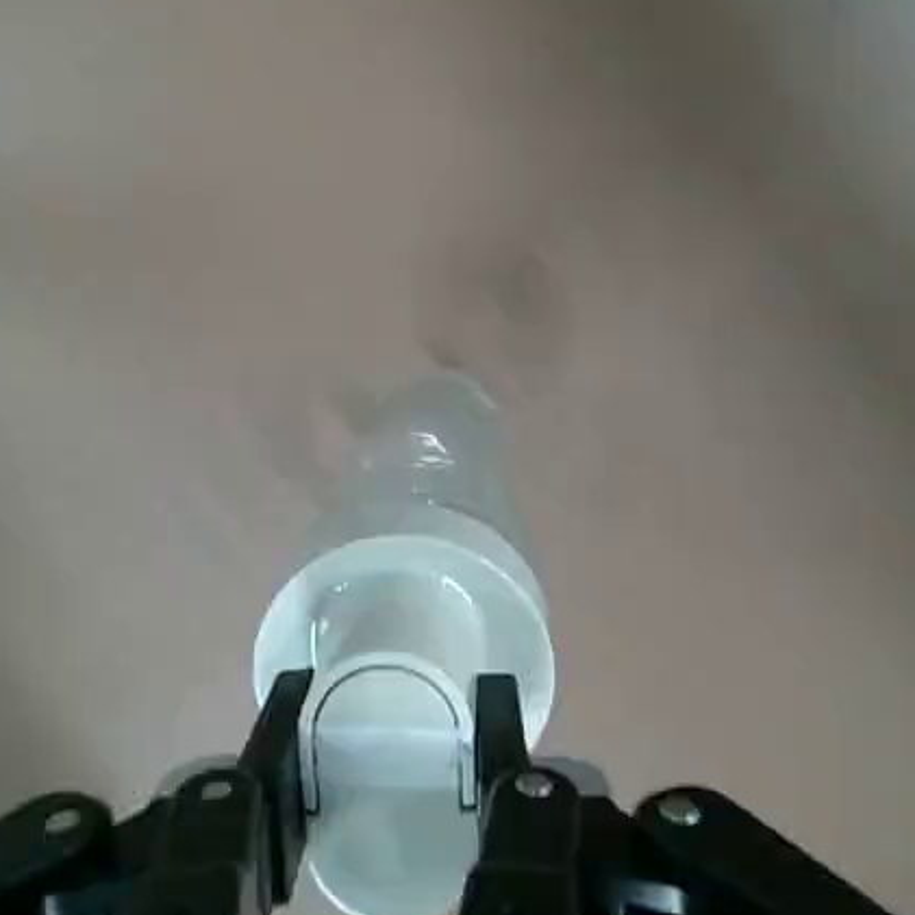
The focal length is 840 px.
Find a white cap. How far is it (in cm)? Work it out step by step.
Position in the image: (424, 605)
Endpoints: (309, 859), (480, 522)
Apparent span = sqrt((480 - 309)^2 + (859 - 522)^2) = 378 px
Physical span: about 7.4 cm
Distance from the camera = focal length * physical span / apparent span = 840 * 7.4 / 378 = 16.4 cm
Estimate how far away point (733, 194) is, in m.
0.426
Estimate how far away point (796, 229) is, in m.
0.426
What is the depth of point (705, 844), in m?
0.096
